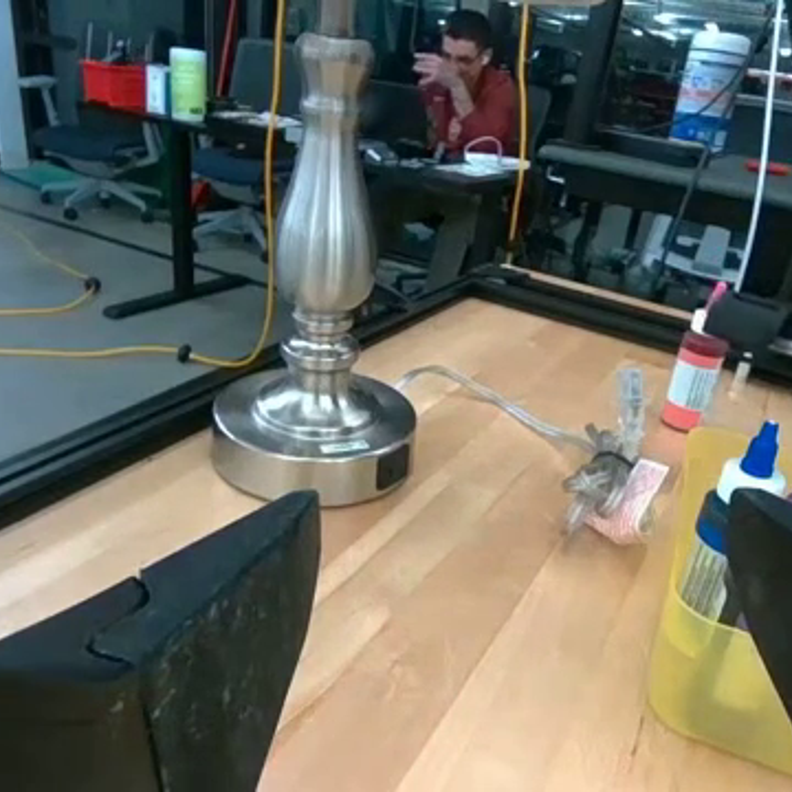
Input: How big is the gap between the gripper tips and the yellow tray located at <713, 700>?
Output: 20.9 cm
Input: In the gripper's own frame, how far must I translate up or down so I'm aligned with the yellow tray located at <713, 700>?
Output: 14.6 cm down
